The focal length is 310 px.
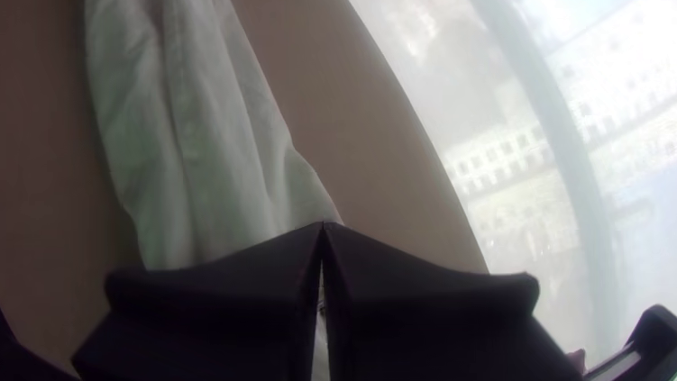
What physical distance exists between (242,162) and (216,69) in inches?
2.70

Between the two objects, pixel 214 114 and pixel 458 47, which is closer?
pixel 214 114

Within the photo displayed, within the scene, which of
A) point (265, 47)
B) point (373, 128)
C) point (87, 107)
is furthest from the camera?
point (373, 128)

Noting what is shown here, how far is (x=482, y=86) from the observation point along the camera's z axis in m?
0.463

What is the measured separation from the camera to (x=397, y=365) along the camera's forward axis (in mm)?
39

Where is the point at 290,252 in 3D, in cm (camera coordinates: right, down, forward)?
(-1.0, 1.4, 6.7)

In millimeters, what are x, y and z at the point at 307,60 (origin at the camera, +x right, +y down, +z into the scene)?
(-33, -139, 312)

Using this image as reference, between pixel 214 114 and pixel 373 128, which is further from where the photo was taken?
pixel 373 128

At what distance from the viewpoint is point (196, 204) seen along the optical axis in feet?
0.505

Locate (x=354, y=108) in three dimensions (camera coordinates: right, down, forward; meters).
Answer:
(0.018, -0.091, 0.336)

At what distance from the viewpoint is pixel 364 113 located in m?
0.344

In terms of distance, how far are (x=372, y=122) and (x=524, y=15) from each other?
33.0cm

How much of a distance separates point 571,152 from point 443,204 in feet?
0.850

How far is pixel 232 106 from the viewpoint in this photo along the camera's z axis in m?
0.182

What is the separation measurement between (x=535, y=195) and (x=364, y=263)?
527mm

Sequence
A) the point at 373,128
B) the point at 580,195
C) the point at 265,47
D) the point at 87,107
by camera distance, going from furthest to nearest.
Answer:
the point at 580,195 > the point at 373,128 > the point at 265,47 > the point at 87,107

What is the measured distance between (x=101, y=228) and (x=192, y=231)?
7.2 centimetres

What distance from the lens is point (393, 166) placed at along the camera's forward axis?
1.142ft

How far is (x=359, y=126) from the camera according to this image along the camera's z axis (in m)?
0.332

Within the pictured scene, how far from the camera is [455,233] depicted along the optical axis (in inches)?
15.46

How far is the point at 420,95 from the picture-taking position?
1.696ft

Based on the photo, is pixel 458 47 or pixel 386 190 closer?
pixel 386 190

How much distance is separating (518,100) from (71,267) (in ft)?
1.921
